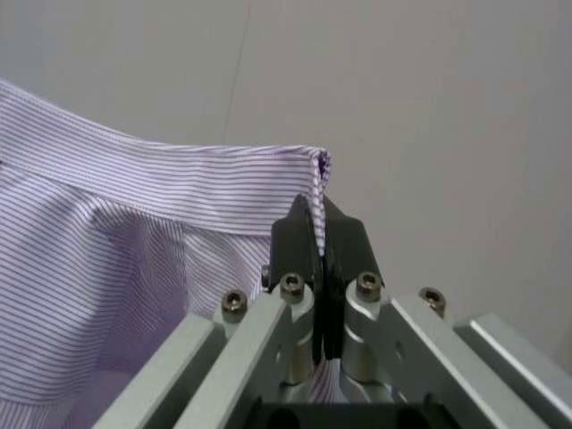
the surface at 482,201 vs the surface at 163,105 farther: the surface at 163,105
camera depth of the surface at 551,316: 54 centimetres
lens-to-surface at 404,18 distance: 50 centimetres
real distance the surface at 286,96 to the surface at 482,201: 40 centimetres
